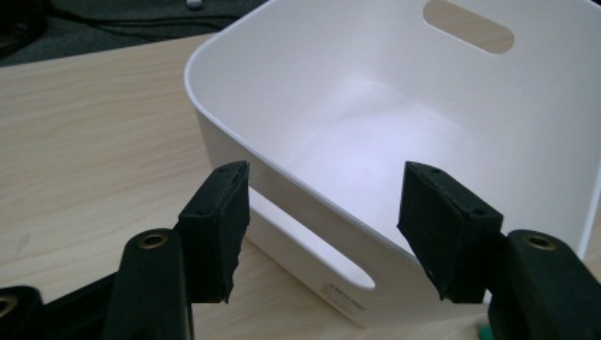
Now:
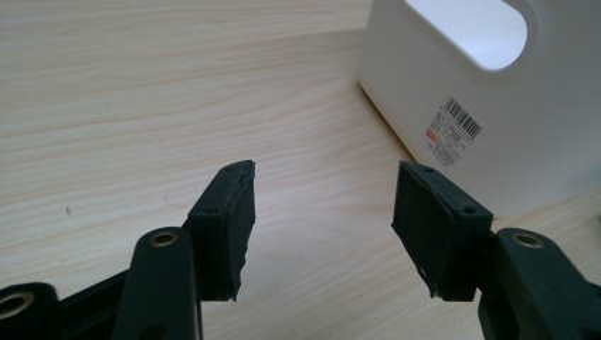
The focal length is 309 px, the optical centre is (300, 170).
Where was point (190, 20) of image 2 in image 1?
[116, 116]
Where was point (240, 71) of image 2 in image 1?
[159, 179]
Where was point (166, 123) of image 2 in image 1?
[83, 253]
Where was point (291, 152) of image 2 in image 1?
hidden
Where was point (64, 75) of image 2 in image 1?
out of view
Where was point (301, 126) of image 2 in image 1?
hidden
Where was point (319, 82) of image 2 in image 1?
hidden
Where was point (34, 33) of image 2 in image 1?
out of view
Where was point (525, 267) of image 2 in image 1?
on the gripper
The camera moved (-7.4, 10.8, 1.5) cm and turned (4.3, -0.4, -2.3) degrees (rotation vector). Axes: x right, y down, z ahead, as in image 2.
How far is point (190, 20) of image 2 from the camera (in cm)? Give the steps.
In image 1: (116, 116)
Lens distortion: small
With the camera's turn undone = (116, 116) rotated by (-4.3, 0.4, 2.3) degrees = (123, 133)
Disparity in y = 133 − 20 = 113 px
Pixels from centre = 133 − 170 = -37 px
Depth = (focal length × move down − pixels from centre × move ahead) ÷ disparity = (309 × 10.8 − (-37) × 1.5) ÷ 113 = (3337.2 − (-55.5)) ÷ 113 = 3392.7 ÷ 113 = 30.0 cm
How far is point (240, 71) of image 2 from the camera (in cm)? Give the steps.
In image 1: (159, 179)
Lens distortion: small
With the camera's turn undone = (159, 179) rotated by (-4.3, 0.4, 2.3) degrees = (160, 197)
Disparity in y = 197 − 71 = 126 px
Pixels from centre = 197 − 170 = 27 px
Depth = (focal length × move down − pixels from centre × move ahead) ÷ disparity = (309 × 10.8 − 27 × 1.5) ÷ 126 = (3337.2 − 40.5) ÷ 126 = 3296.7 ÷ 126 = 26.2 cm
